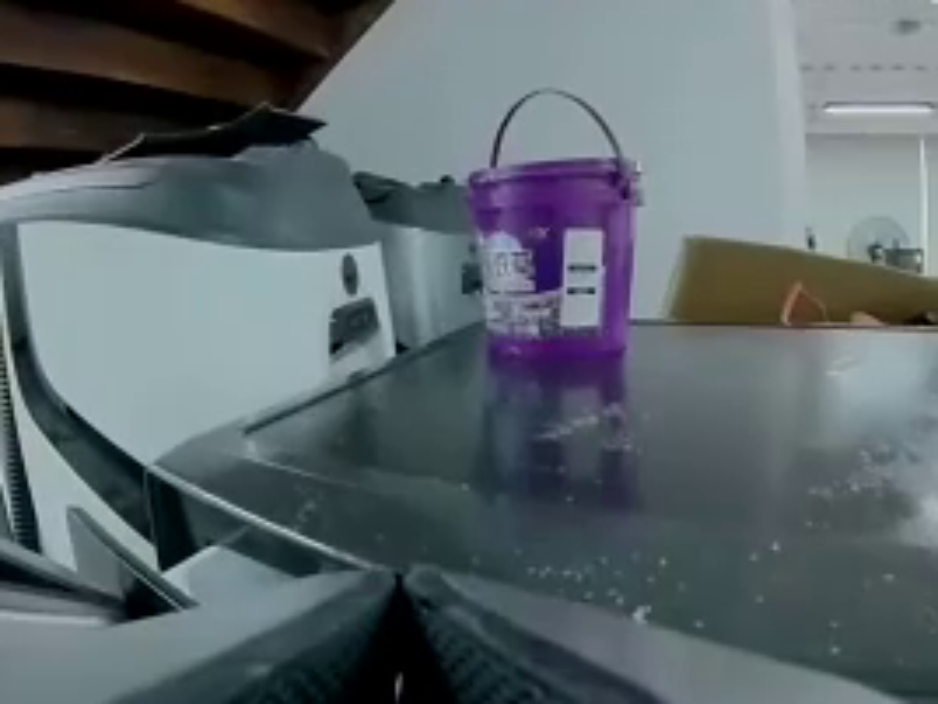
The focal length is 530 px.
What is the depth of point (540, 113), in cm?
147.2
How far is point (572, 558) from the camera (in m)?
0.17
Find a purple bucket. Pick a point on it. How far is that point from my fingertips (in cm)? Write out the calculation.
Where the fingertips would meet: pixel (382, 561), depth ≈ 10.7 cm
Purple bucket: pixel (547, 218), depth ≈ 43.3 cm
Ahead = object depth - fingertip depth = 43.3 - 10.7 = 32.6 cm
Right of the fingertips ≈ 11.8 cm
Down from the fingertips ≈ -13.3 cm
Distance = √(ahead² + right² + down²) = √(32.6² + 11.8² + (-13.3)²) = 37.1 cm
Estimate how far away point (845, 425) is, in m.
0.25
